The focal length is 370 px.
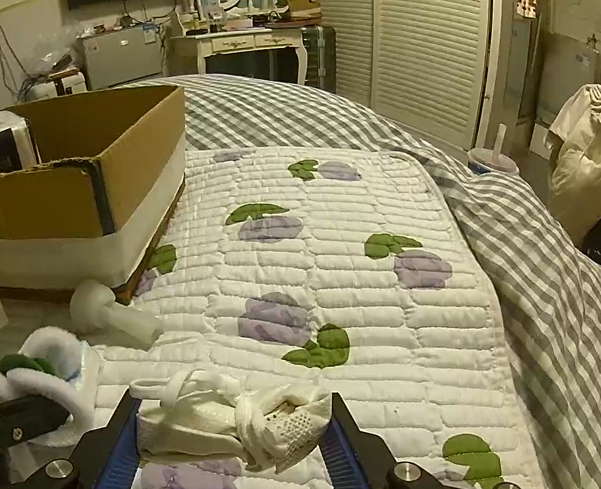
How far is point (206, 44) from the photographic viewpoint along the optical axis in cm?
176.8

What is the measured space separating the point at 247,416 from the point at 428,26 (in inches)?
92.64

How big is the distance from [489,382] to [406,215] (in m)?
0.159

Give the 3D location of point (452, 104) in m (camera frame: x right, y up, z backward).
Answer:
(0.922, 0.845, -1.970)

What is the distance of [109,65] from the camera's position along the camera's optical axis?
5.002ft

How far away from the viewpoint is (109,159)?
178 millimetres

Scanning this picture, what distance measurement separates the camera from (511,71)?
180.2cm

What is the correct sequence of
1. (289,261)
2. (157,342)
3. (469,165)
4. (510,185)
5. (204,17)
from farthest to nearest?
(204,17)
(469,165)
(510,185)
(289,261)
(157,342)

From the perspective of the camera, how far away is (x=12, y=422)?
0.093m

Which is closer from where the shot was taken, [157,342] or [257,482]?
[257,482]

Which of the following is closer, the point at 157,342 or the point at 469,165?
the point at 157,342

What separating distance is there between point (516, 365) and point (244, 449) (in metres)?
0.207

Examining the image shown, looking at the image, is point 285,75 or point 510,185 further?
point 285,75

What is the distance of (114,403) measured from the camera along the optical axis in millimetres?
155

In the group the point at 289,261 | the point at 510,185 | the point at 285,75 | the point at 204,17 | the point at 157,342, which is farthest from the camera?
the point at 285,75

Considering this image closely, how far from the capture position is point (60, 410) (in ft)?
0.392

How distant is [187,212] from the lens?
0.311 meters

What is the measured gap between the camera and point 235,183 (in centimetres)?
34.8

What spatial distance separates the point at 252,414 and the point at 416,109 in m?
2.413

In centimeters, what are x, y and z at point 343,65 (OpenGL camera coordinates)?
(35.3, 130.0, -246.7)

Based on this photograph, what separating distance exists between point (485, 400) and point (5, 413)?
0.798 feet

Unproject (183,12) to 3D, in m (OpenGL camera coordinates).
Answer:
(-0.631, 1.466, -1.886)

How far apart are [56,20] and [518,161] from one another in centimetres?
308.7
